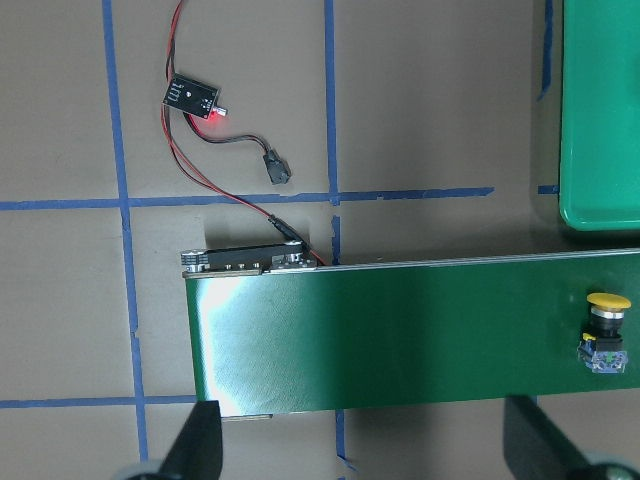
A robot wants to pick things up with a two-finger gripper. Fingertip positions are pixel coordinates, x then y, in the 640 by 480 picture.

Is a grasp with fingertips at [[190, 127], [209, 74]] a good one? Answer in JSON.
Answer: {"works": true}

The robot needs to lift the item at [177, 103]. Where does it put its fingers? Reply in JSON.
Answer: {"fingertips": [[191, 125], [206, 75]]}

